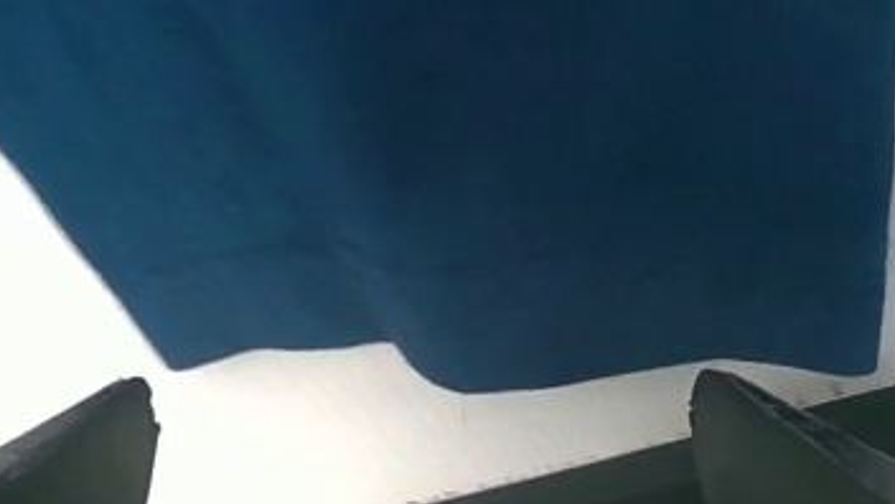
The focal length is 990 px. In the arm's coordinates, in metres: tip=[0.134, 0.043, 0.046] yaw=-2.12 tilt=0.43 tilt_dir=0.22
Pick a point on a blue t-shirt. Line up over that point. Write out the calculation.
Blue t-shirt: at (430, 3)
Going straight down, the gripper lands at: (504, 245)
Error right in the image ≈ -0.015 m
Error up in the image ≈ 0.044 m
Image right, in the arm's axes = (cos(yaw), sin(yaw)) = (cos(-2.12), sin(-2.12)) = (-0.522, -0.853)
Image up, in the arm's axes = (-sin(yaw), cos(yaw)) = (0.853, -0.522)
Move = error right · image right + error up · image up = -0.015 · (-0.522, -0.853) + 0.044 · (0.853, -0.522) = (0.045, -0.010) m
Goal = tip + move = (0.134, 0.043) + (0.045, -0.010) = (0.179, 0.033) m
Distance to move = √(0.045² + (-0.010)²) = 0.046 m
Lined up before the move (within 0.02 m)? 0.046 ≥ 0.02, so no
